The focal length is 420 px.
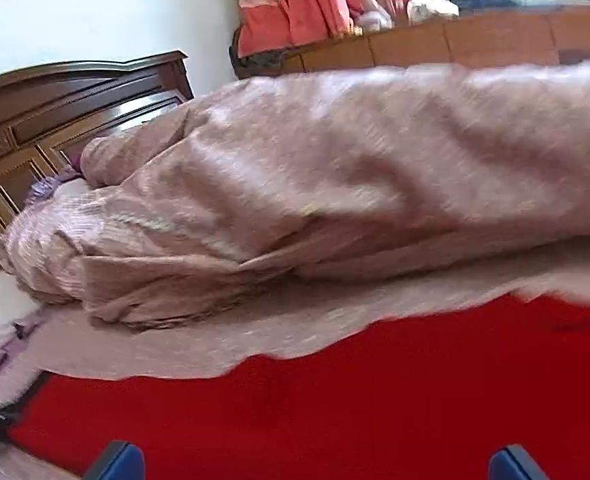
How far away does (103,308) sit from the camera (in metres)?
0.522

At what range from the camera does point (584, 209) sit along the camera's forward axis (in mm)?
297

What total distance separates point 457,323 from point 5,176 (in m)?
1.306

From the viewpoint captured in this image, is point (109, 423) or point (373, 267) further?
point (373, 267)

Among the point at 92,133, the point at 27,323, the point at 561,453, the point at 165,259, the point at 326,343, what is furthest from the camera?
the point at 92,133

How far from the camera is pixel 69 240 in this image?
25.53 inches

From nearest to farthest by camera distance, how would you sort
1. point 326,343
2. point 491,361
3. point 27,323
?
1. point 491,361
2. point 326,343
3. point 27,323

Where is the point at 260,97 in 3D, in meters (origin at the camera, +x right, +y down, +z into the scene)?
(-0.044, -0.186, 0.518)

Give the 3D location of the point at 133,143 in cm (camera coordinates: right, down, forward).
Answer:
(-36.4, -23.3, 89.0)

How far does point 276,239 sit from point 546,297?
24.3 cm

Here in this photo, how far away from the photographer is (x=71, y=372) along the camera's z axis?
0.454m

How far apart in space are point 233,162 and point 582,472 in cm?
40.9

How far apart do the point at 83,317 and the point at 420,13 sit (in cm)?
206.2

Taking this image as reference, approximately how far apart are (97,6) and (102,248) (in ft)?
5.208

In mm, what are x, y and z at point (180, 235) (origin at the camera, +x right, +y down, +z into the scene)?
(-129, -8, 461)

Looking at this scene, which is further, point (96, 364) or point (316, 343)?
point (96, 364)

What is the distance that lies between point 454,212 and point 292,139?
17.8cm

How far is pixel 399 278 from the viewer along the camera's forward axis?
39.0cm

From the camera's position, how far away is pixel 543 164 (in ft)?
0.991

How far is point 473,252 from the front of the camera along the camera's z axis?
363 millimetres

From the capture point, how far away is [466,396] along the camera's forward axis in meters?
0.233

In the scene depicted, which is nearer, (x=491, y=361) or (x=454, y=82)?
(x=491, y=361)

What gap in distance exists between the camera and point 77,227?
671 mm
